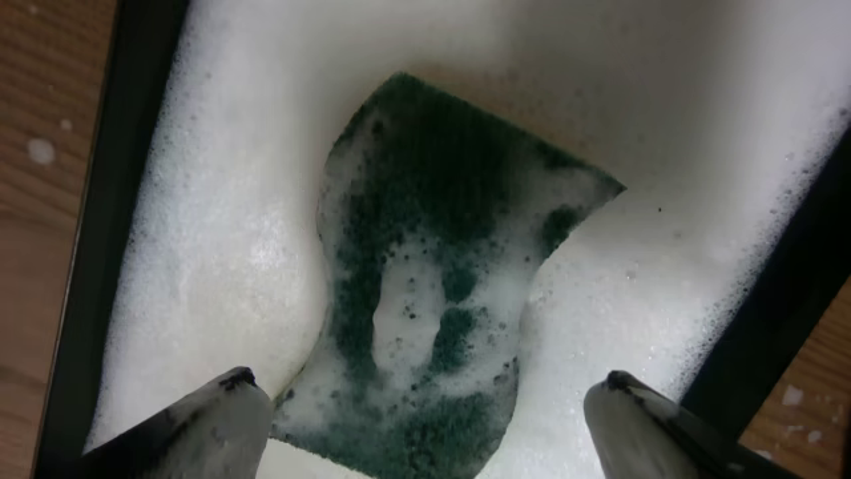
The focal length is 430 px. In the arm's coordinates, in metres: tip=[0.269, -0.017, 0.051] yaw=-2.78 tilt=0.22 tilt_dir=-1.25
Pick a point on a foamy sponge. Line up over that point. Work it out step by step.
Foamy sponge: at (426, 306)
Spot straight below the gripper: (424, 343)
Error right in the picture ≈ 0.001 m
Error up in the picture ≈ 0.010 m
Picture right, in the arm's axes = (cos(yaw), sin(yaw)) = (cos(-2.78), sin(-2.78)) = (-0.935, -0.354)
Picture up, in the arm's axes = (-sin(yaw), cos(yaw)) = (0.354, -0.935)
Move = error right · picture right + error up · picture up = 0.001 · (-0.935, -0.354) + 0.010 · (0.354, -0.935) = (0.003, -0.010) m
Target = tip + move = (0.269, -0.017) + (0.003, -0.010) = (0.272, -0.027) m
Distance to move = √(0.003² + (-0.010)²) = 0.010 m
Lined up before moving (within 0.02 m)? 0.010 < 0.02, so yes
